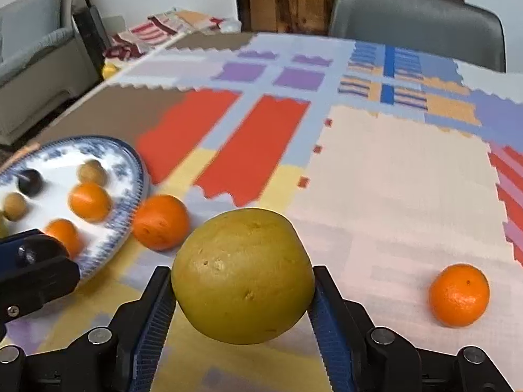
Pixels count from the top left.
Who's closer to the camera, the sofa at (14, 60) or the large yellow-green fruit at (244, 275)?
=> The large yellow-green fruit.
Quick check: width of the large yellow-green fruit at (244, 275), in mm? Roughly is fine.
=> 46 millimeters.
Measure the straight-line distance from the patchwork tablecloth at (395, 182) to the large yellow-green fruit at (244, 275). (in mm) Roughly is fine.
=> 211 millimeters.
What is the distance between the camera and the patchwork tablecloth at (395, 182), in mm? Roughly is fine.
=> 259 millimeters.
